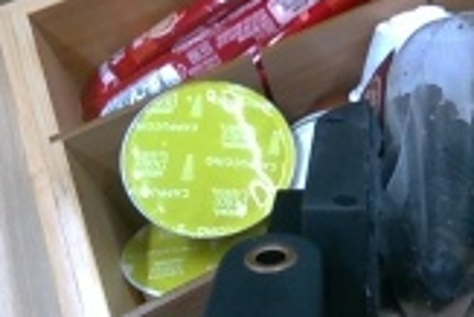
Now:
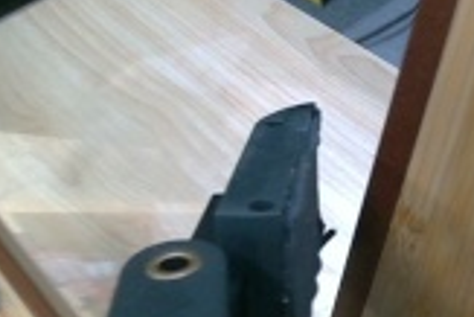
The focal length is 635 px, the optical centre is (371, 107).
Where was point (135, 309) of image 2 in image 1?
on the gripper
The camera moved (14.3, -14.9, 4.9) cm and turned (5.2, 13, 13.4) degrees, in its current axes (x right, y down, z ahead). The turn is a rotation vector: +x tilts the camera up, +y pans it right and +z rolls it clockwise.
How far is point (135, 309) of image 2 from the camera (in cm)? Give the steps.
In image 1: it moves with the camera, so can't triangulate
Depth by eye ~ 6.1 cm
